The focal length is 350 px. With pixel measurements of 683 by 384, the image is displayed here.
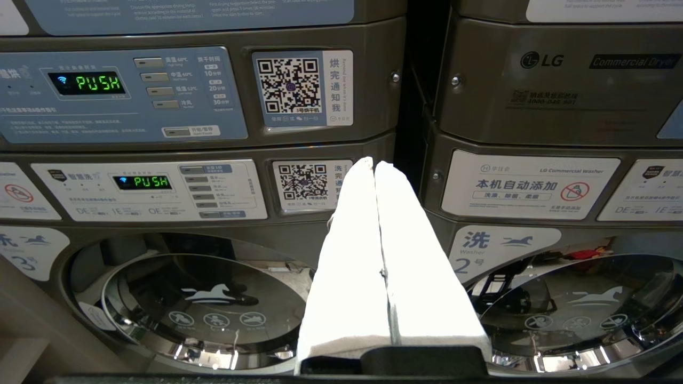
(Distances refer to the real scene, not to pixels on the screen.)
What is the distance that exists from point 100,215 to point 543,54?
59.9cm

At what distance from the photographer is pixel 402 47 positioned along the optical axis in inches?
14.67

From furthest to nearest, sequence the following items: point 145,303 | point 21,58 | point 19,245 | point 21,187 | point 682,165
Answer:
point 145,303 → point 19,245 → point 21,187 → point 682,165 → point 21,58

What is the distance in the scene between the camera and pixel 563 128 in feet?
1.287

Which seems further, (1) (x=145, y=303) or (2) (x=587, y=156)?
(1) (x=145, y=303)

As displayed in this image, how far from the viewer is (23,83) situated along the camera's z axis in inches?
14.31

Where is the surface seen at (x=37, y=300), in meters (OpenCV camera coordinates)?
(-0.655, 0.224, 0.749)

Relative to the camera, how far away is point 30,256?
60.9 cm

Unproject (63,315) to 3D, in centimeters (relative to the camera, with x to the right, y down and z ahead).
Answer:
(-63.3, 27.3, 79.3)

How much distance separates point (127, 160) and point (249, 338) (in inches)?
21.49

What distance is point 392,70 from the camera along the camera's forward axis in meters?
0.382

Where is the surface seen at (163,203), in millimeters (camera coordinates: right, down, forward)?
(-245, 10, 481)

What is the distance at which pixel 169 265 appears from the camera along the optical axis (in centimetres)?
63.5

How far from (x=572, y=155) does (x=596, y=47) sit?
13.3 cm

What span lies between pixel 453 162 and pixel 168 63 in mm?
347

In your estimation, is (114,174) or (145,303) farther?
(145,303)

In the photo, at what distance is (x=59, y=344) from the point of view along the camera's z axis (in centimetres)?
89.4

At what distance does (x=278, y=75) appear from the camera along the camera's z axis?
361 mm

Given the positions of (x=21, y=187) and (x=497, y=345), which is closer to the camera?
(x=21, y=187)

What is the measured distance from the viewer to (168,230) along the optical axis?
1.713 feet

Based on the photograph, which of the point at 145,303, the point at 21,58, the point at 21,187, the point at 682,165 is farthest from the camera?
the point at 145,303

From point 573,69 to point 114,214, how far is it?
60.1cm

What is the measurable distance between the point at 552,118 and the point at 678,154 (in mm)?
169
